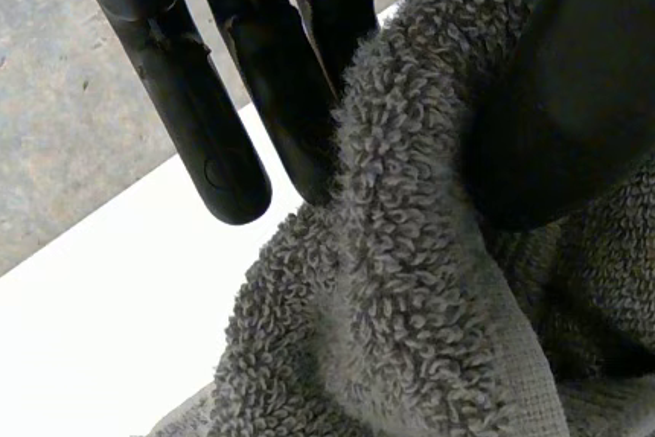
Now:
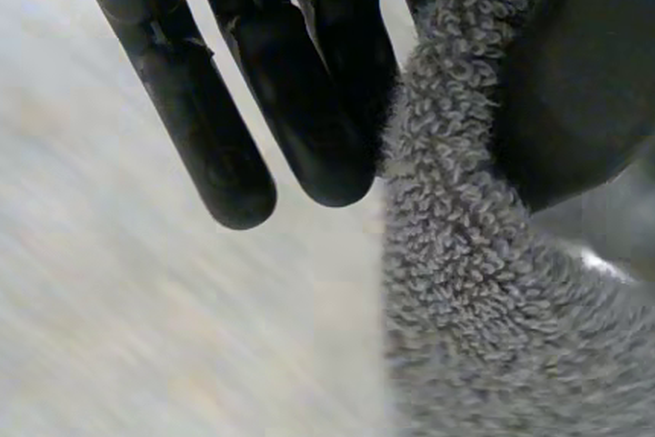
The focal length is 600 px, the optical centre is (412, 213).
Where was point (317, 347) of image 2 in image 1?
[65, 75]
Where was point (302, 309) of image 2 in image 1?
[50, 34]
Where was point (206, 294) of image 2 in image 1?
out of view
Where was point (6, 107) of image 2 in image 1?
out of view
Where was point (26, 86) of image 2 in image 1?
out of view
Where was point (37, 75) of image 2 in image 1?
out of view
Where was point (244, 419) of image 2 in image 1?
out of view
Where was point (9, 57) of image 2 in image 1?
out of view
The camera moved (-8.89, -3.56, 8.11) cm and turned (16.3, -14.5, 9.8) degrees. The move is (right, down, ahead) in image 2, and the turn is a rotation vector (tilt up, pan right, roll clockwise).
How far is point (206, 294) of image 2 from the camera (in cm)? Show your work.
Same point in image 1: out of view, so can't triangulate
Depth by eye ≈ 50.4 cm
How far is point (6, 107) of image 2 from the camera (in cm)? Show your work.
Same point in image 1: out of view, so can't triangulate
Depth by eye ≈ 46.5 cm
